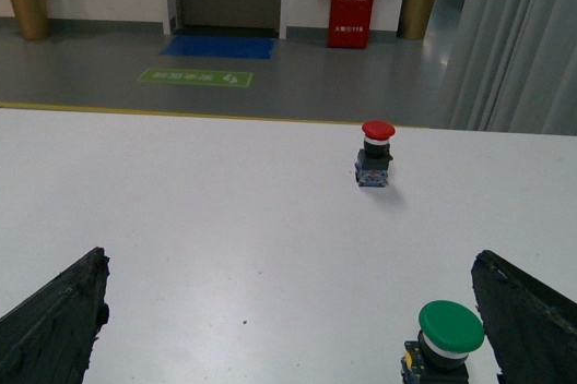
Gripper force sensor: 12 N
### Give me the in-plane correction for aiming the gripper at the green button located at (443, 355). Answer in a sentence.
The move is 4.2 inches to the right and 6.1 inches down.

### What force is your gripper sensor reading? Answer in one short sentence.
My gripper force sensor reads 12 N.

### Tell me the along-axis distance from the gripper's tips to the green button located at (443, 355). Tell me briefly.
Something like 3.5 inches.

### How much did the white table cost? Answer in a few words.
Can't tell from the photo.

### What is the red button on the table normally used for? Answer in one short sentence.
It is normally pressed to operate a switch, such as to stop a machine.

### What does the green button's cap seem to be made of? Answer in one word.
Plastic

